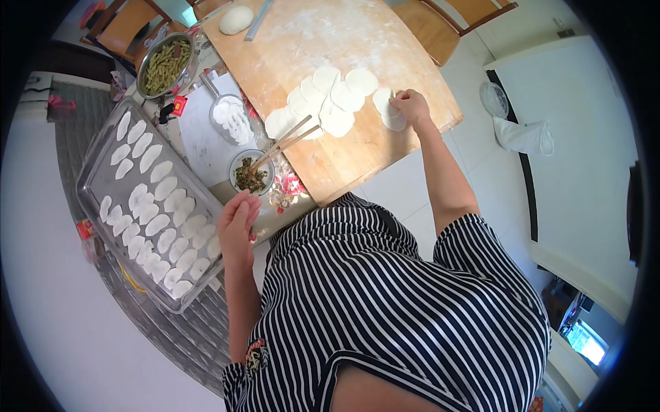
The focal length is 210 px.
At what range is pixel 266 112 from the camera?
18.45 inches

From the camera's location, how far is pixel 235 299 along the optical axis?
325 millimetres

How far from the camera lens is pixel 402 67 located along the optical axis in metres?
0.454

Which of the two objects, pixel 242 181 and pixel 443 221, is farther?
pixel 242 181

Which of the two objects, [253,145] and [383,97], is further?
[253,145]

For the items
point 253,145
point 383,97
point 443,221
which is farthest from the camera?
point 253,145

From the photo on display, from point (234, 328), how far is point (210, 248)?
11.89 inches

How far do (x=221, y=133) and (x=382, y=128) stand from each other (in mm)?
424

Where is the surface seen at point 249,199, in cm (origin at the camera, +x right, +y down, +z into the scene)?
(-14.4, -2.6, 40.2)

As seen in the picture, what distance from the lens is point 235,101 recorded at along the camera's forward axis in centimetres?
47.2

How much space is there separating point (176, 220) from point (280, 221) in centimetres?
31.7

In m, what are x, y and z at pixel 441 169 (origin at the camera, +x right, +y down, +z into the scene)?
(0.223, -0.080, 0.340)

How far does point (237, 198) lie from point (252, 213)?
4.9cm

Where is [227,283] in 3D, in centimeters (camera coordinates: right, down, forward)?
(-16.4, 12.4, 33.0)

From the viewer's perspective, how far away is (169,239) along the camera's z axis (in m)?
0.507

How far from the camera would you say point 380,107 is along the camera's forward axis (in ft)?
1.566

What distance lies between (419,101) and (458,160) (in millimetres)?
1289

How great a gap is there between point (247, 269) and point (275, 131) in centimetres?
32.7

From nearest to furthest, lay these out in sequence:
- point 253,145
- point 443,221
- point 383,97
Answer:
point 443,221
point 383,97
point 253,145

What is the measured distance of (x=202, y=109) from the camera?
485mm

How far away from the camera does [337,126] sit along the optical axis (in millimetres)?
484

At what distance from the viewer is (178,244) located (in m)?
0.520
